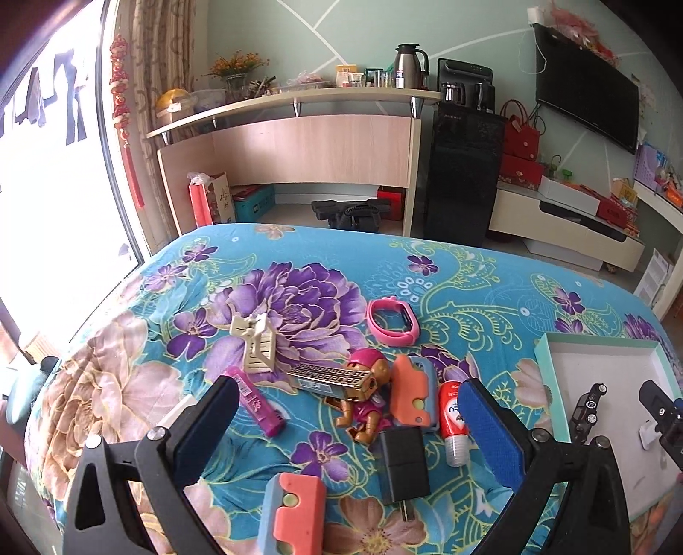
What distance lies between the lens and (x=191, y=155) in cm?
112.6

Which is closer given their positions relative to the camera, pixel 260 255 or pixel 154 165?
pixel 260 255

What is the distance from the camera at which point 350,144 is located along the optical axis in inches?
47.06

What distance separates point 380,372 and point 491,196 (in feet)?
3.98

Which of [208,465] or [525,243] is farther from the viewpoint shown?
[525,243]

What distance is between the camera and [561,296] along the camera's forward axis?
303 millimetres

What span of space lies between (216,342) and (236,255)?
0.18 m

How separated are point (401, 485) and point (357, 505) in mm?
45

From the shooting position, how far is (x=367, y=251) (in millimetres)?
386

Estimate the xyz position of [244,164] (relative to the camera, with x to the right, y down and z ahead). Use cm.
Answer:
(-62.5, -83.6, 136.2)

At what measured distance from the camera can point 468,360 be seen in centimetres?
24.4

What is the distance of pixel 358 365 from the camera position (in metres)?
0.21

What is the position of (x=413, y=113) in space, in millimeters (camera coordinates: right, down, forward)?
(248, -699, 773)

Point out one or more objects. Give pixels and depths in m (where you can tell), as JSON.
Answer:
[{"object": "red tube", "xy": [453, 419], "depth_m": 0.181}, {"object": "purple stick", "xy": [257, 401], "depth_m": 0.201}, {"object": "white adapter", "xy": [179, 412]}, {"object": "gold bar", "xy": [330, 378], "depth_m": 0.196}, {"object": "black charger", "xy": [402, 464], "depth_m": 0.140}, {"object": "pink watch band", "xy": [393, 326]}]

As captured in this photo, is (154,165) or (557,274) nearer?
(557,274)

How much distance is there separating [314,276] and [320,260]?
1.50 inches

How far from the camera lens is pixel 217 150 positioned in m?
1.31

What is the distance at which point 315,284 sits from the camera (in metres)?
0.33
